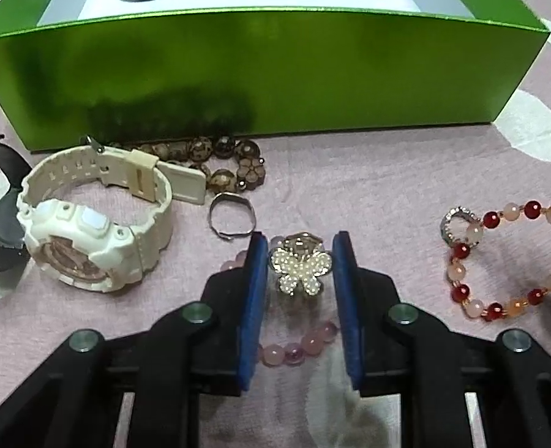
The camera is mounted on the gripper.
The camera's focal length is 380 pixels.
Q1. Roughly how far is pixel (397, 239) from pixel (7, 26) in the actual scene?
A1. roughly 21.0 centimeters

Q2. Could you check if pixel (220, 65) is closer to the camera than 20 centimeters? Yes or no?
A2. yes

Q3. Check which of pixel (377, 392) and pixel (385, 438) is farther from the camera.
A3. pixel (385, 438)

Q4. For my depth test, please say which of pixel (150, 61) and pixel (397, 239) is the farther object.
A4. pixel (397, 239)

